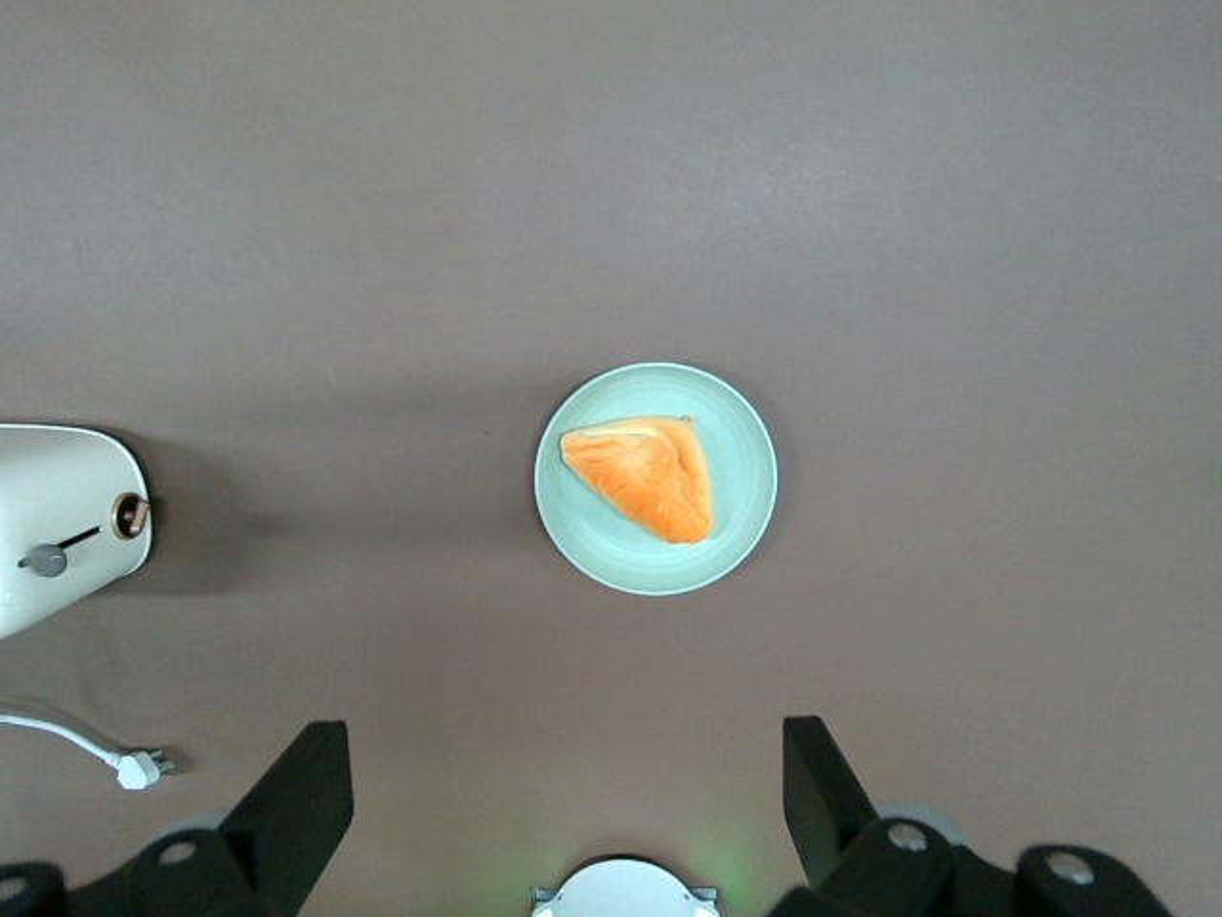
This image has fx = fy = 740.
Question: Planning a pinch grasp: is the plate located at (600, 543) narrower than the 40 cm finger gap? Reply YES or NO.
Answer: YES

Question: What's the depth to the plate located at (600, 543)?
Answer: approximately 63.5 cm

